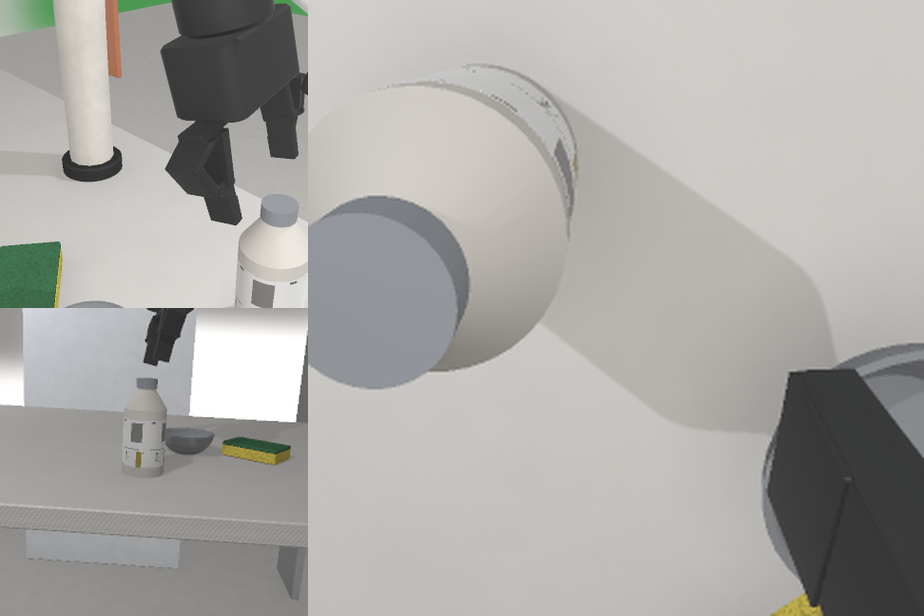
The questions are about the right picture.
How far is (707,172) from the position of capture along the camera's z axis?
0.26m

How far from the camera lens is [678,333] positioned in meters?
0.27

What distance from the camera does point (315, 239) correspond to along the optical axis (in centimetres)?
11.8

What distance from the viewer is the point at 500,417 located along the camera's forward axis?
11.14 inches

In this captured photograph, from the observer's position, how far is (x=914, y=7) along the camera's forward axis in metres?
0.24

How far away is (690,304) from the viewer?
0.886 feet

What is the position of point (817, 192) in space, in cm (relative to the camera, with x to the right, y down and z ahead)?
(6.3, -3.7, 25.8)

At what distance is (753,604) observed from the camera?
31.2cm

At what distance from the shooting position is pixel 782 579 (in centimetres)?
30.9

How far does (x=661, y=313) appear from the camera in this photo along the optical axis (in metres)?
0.27
